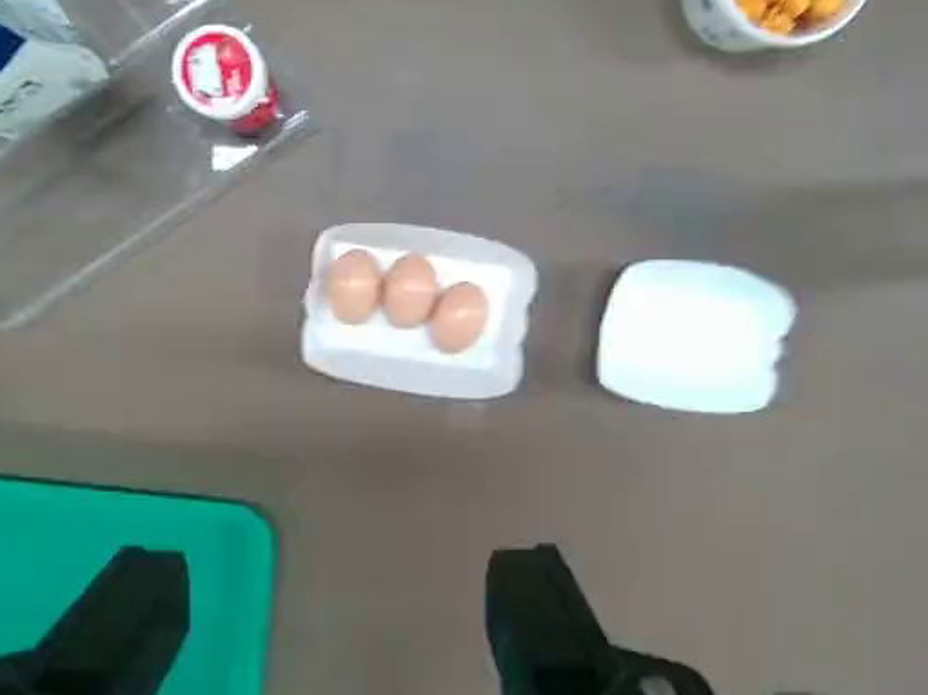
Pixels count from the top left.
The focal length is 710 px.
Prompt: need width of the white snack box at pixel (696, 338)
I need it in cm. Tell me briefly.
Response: The white snack box at pixel (696, 338) measures 15.1 cm across.

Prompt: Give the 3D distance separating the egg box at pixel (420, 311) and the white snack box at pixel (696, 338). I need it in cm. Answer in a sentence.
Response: The distance from the egg box at pixel (420, 311) to the white snack box at pixel (696, 338) is 22.3 cm.

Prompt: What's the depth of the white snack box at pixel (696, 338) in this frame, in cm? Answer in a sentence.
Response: From the viewpoint of this photo, the white snack box at pixel (696, 338) is 55.9 cm away.

